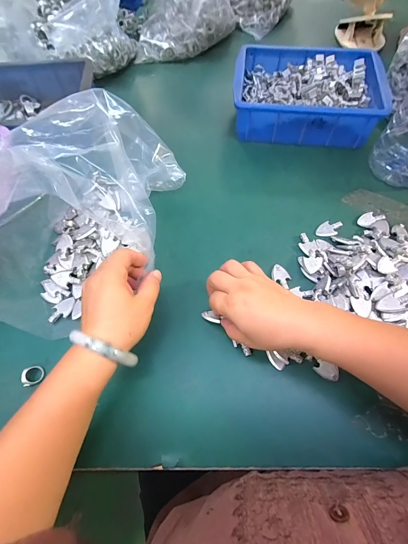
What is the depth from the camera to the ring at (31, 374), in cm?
31.7
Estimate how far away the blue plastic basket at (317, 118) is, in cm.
48.6
